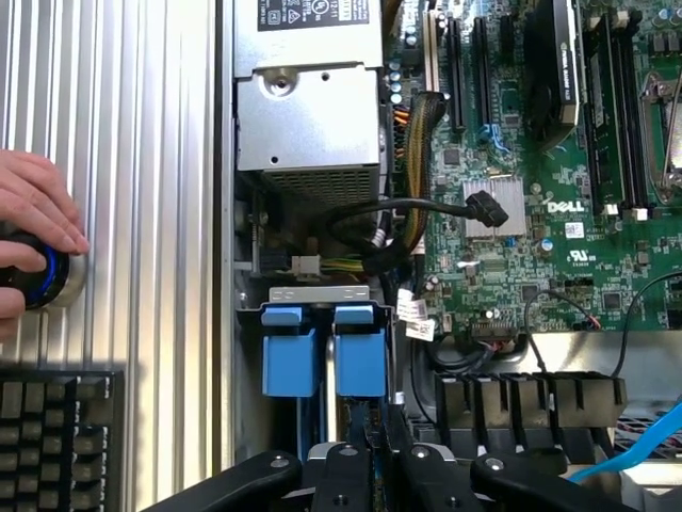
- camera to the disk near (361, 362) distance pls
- About 181 millimetres.
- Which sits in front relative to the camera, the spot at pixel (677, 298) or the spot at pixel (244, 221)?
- The spot at pixel (244, 221).
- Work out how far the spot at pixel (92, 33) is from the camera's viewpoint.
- About 388 millimetres.
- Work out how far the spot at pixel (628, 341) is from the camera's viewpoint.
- About 313 millimetres.
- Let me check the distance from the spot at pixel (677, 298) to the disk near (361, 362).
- About 267 millimetres.
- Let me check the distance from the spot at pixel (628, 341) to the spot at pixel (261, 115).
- About 309 millimetres.
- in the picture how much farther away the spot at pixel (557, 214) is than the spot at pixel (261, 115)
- About 131 millimetres.
